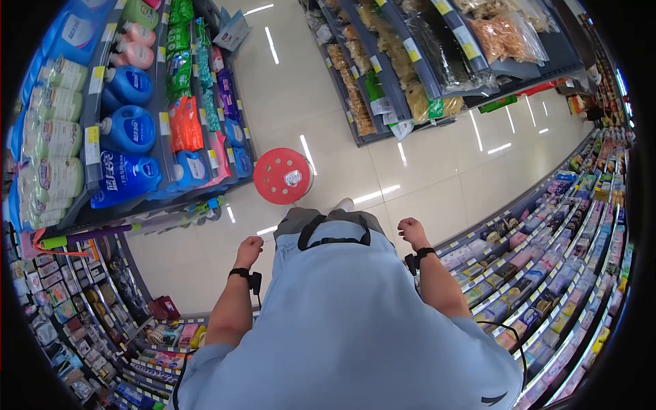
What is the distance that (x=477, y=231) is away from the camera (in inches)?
60.38

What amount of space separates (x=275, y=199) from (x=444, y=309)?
3.220 feet

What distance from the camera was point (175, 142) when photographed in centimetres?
65.7

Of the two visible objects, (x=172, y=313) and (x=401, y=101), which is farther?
(x=172, y=313)

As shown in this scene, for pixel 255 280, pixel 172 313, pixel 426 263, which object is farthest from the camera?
pixel 172 313

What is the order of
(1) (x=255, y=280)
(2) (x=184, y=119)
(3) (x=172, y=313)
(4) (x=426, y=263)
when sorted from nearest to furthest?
(4) (x=426, y=263) → (1) (x=255, y=280) → (2) (x=184, y=119) → (3) (x=172, y=313)

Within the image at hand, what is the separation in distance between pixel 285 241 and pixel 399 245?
1311 millimetres

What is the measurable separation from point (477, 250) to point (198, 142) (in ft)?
6.68

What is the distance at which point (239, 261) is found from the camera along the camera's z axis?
59.8 cm

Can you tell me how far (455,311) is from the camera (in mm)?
349

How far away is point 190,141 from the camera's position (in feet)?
2.30

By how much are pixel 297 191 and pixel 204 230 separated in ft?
4.08

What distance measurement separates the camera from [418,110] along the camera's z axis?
28.25 inches

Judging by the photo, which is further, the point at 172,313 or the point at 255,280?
the point at 172,313

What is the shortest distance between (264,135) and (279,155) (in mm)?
684

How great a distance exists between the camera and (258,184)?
1107mm

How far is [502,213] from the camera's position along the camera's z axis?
154.8 centimetres

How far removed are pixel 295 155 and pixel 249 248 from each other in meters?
0.64

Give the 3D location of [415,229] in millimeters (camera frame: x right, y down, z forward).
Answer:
(306, 109, 640)

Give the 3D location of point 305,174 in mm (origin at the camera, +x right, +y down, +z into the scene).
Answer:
(-98, -122, 1151)

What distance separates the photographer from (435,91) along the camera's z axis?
51.8 cm

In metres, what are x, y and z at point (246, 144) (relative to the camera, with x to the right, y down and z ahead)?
(-0.524, -0.355, 1.334)
